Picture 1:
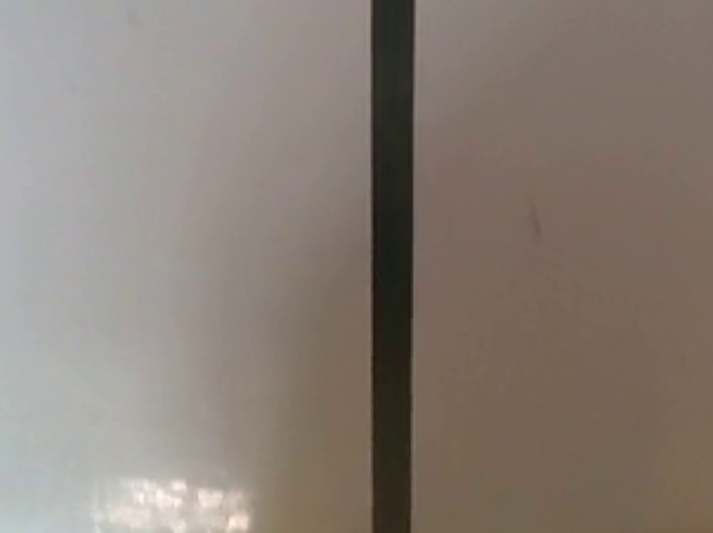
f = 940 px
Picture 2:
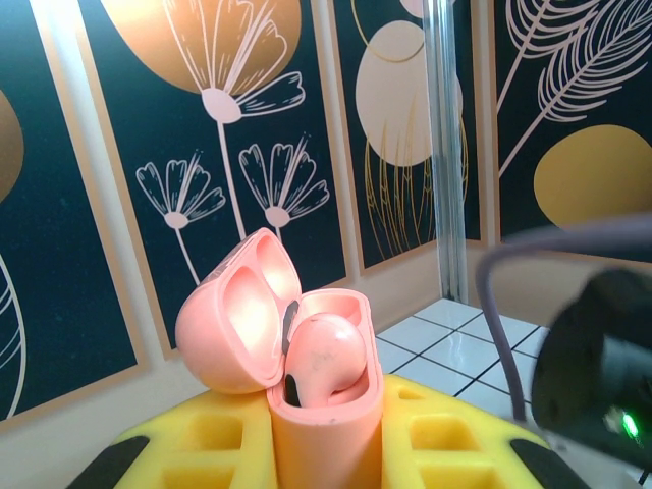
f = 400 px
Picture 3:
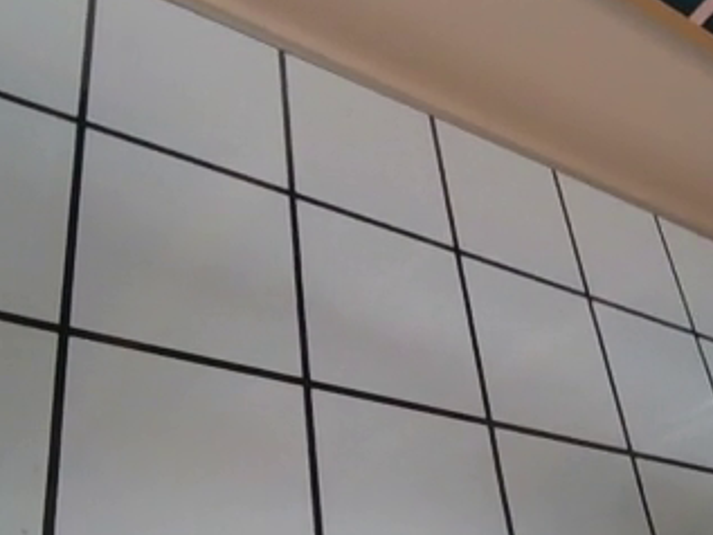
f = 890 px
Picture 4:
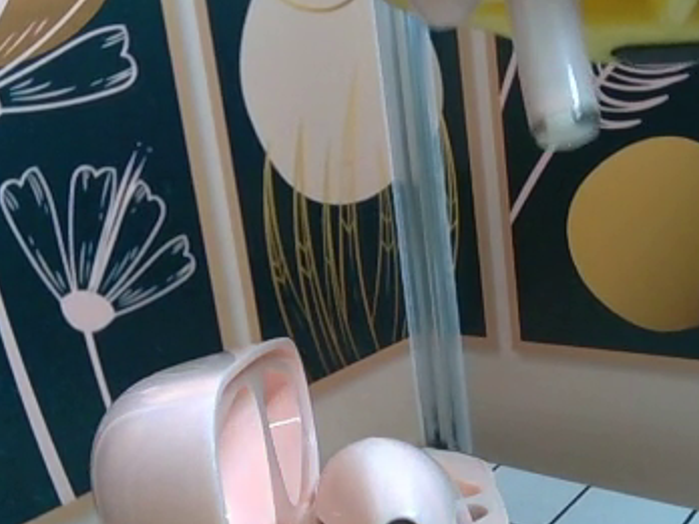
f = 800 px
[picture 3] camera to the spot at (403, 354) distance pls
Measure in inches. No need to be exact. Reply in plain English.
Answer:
From the lens, the spot at (403, 354) is about 16 inches away.
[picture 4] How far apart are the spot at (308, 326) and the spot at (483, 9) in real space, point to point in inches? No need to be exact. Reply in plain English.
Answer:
The distance of the spot at (308, 326) from the spot at (483, 9) is about 27 inches.
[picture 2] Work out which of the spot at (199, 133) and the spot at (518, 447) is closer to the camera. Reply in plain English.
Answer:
In the comparison between the spot at (199, 133) and the spot at (518, 447), the closer to the camera is the spot at (518, 447).
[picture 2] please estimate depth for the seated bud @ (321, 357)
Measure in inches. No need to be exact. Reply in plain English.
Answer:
As far as I can tell, the seated bud @ (321, 357) is 3 inches from the camera.
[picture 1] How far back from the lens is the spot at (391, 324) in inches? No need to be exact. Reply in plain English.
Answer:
Measured from the camera, the spot at (391, 324) is 4 inches away.
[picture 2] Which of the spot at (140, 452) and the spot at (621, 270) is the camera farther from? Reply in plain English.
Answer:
Comparing the spot at (140, 452) with the spot at (621, 270), the object at greater depth is the spot at (621, 270).
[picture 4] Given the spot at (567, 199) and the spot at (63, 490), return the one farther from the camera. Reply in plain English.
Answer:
Given the spot at (567, 199) and the spot at (63, 490), the farther one from the lens is the spot at (567, 199).
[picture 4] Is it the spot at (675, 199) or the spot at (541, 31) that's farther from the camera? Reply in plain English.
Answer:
Of the spot at (675, 199) and the spot at (541, 31), the one with the larger depth is the spot at (675, 199).
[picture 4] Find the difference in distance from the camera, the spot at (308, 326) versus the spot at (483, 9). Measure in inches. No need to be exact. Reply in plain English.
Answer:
Compared with the spot at (483, 9), the spot at (308, 326) is farther from the lens by 27 inches.
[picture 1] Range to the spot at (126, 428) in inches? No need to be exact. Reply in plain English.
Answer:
In camera coordinates, the spot at (126, 428) has a depth of 4 inches.
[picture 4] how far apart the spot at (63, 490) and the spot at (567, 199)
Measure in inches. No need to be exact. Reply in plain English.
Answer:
The spot at (567, 199) lies at a distance from the spot at (63, 490) of about 20 inches.
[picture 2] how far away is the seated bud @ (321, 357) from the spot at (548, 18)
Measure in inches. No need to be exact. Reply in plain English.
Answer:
Measured in 3D, the distance from the spot at (548, 18) to the seated bud @ (321, 357) is 29 inches.
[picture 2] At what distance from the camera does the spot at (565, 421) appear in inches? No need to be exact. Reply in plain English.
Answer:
Along the camera's viewing axis, the spot at (565, 421) is 6 inches out.
